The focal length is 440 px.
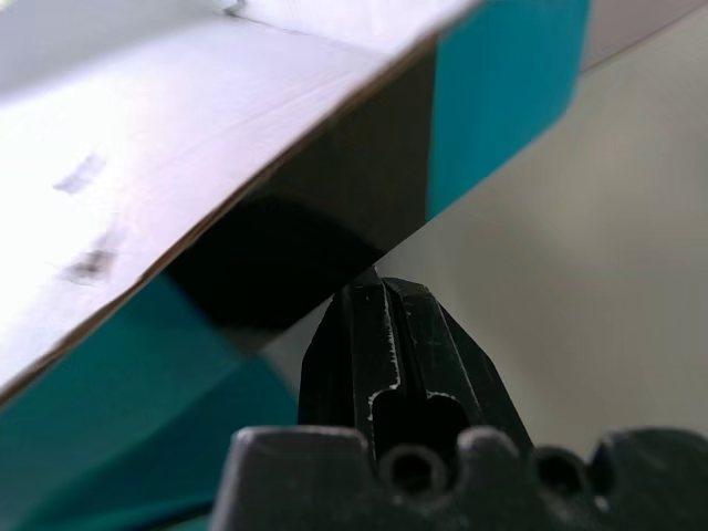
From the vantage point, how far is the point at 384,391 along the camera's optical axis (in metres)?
0.061

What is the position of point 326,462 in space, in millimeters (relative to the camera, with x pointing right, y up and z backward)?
(-3, -25, -55)

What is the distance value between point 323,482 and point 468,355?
29 millimetres

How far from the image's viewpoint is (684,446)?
0.056m

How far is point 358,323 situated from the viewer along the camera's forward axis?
7.0 cm

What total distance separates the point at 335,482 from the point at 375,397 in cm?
1.2

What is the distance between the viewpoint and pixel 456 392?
2.45 inches

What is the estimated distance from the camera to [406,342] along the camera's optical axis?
0.069 m

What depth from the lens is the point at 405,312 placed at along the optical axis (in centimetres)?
7.3

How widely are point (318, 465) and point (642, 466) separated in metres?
0.041

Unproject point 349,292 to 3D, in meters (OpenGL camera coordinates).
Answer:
(0.000, -0.005, -0.075)

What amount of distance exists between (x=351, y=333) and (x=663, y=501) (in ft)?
0.144

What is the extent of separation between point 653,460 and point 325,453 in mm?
41

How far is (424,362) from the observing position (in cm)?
6.6

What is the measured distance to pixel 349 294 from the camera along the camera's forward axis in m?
0.075

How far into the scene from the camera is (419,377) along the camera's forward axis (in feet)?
0.211

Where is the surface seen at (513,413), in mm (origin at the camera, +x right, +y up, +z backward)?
(23, -21, -61)
